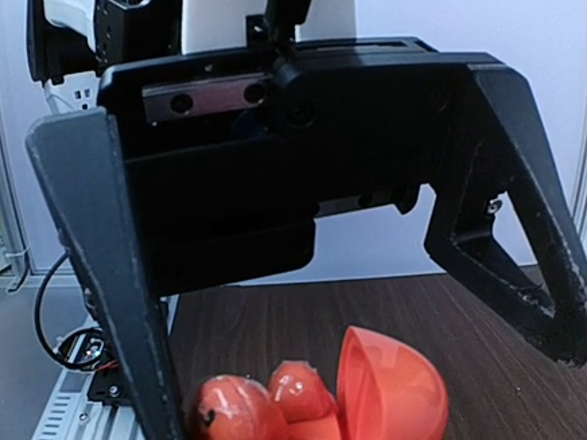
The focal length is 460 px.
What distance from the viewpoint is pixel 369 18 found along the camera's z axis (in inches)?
23.99

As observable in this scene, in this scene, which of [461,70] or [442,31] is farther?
[442,31]

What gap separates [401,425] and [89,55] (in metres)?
0.459

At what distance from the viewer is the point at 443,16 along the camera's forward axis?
0.615 meters

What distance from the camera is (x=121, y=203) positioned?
0.080m

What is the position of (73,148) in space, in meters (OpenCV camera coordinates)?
(-0.044, -0.015, 0.084)

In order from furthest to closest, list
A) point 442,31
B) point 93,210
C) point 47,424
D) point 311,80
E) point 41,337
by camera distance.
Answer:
point 442,31 → point 41,337 → point 47,424 → point 311,80 → point 93,210

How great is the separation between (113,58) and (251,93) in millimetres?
138

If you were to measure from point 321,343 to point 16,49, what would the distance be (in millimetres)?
617

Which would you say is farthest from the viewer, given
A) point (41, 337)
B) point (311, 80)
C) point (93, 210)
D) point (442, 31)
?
point (442, 31)

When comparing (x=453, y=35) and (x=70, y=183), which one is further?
(x=453, y=35)

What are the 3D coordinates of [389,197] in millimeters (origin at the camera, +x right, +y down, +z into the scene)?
(31, -8, 147)

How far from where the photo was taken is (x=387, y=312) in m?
0.617

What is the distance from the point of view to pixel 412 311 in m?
0.617

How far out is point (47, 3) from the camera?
34.7 cm

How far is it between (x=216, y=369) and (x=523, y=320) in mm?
458

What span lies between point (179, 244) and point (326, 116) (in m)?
0.054

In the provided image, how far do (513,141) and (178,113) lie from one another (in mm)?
85

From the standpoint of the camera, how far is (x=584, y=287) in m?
0.086

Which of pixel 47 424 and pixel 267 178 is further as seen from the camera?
pixel 47 424

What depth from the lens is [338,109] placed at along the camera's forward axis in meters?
0.115

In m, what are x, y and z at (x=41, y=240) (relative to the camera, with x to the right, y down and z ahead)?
(-0.427, 0.032, 0.693)

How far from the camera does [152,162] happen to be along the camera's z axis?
115 millimetres
